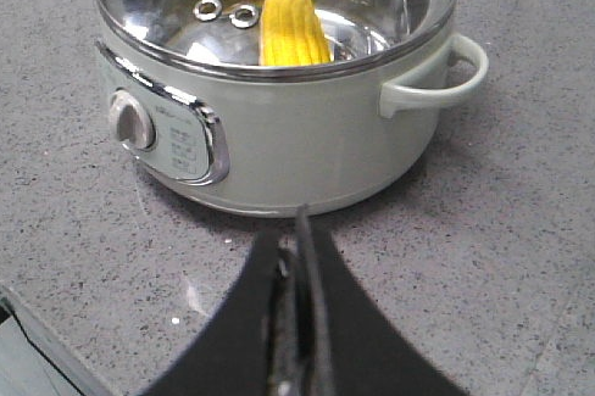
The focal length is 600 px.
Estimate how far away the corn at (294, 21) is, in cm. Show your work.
Real size ≈ 3.9 cm
Edge pixels: (261, 21), (320, 21)
Size in the image = 320 - 261 = 59 px
Distance from the camera = focal length × real size / size in the image = 600 × 3.9 / 59 = 39.7 cm
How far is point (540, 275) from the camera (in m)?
0.383
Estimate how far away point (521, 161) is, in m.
0.458
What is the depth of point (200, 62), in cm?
32.0
